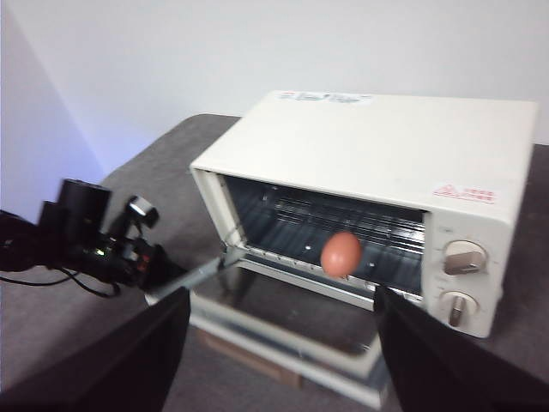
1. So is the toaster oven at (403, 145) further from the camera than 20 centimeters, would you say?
yep
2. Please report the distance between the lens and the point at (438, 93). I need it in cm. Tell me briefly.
Around 71.8 centimeters.
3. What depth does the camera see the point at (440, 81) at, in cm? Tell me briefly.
70.3 centimeters from the camera.
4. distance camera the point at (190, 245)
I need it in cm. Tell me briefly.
Maybe 67.1 centimeters.
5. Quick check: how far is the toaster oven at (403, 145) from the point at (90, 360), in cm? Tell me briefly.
approx 39.9 centimeters
